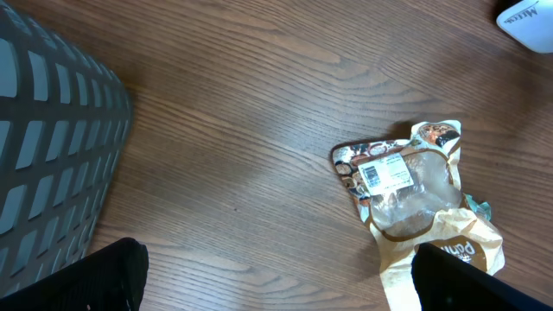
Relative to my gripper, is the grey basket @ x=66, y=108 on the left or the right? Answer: Left
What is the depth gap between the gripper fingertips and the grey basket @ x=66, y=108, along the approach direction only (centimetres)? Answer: About 8.7cm
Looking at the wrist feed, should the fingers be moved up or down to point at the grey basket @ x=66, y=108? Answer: Up
